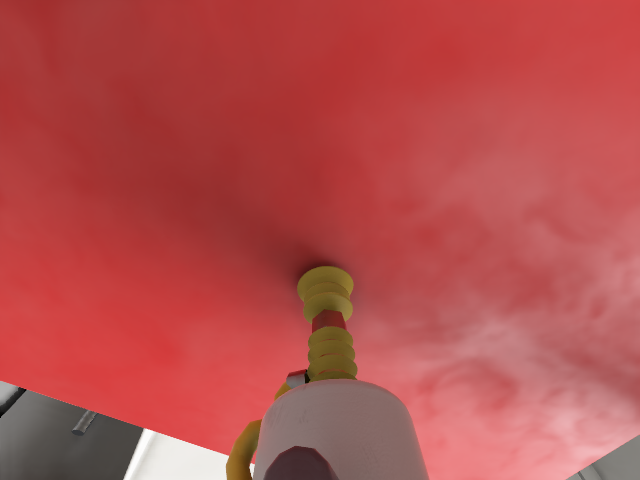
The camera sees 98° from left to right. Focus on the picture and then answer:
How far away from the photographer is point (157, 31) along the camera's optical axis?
0.087 meters

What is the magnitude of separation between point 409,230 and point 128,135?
0.361ft

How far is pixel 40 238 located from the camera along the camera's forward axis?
117 millimetres

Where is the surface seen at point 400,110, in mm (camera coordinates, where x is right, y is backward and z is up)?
(27, -94, 44)

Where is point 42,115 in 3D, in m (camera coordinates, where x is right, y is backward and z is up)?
(-0.097, -0.098, 0.044)

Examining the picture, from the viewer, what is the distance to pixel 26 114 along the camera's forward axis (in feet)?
0.320

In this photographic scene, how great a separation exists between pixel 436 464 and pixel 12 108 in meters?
0.270

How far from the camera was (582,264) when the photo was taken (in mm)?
115

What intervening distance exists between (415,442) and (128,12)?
0.464 feet

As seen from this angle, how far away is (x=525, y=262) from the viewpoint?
0.115 meters

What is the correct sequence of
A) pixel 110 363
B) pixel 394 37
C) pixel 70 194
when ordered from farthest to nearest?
pixel 110 363, pixel 70 194, pixel 394 37

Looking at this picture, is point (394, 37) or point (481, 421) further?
point (481, 421)

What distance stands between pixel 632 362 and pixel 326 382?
0.168 metres

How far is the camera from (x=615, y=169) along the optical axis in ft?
0.326

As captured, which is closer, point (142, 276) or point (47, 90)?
point (47, 90)

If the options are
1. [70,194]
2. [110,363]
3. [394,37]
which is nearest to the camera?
[394,37]

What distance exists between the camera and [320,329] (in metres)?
0.095

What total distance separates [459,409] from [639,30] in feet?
0.563

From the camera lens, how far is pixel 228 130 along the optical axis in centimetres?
9.8

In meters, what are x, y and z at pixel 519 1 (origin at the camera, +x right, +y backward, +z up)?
(0.058, -0.081, 0.070)

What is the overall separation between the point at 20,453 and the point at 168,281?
122.7 centimetres

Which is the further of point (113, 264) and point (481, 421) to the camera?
point (481, 421)

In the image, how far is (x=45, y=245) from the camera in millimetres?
119
